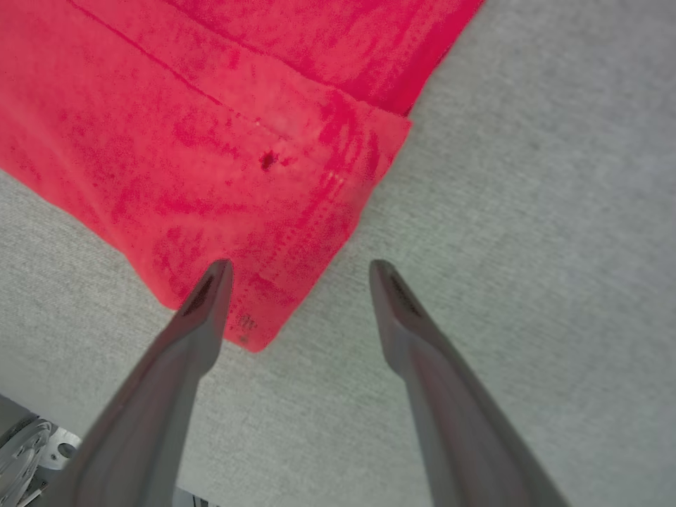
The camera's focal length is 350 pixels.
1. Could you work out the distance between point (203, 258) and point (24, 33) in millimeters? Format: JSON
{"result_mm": 97}
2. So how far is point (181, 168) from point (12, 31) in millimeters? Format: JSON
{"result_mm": 73}
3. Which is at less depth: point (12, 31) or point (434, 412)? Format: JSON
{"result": "point (434, 412)"}
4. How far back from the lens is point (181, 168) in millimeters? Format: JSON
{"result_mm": 113}
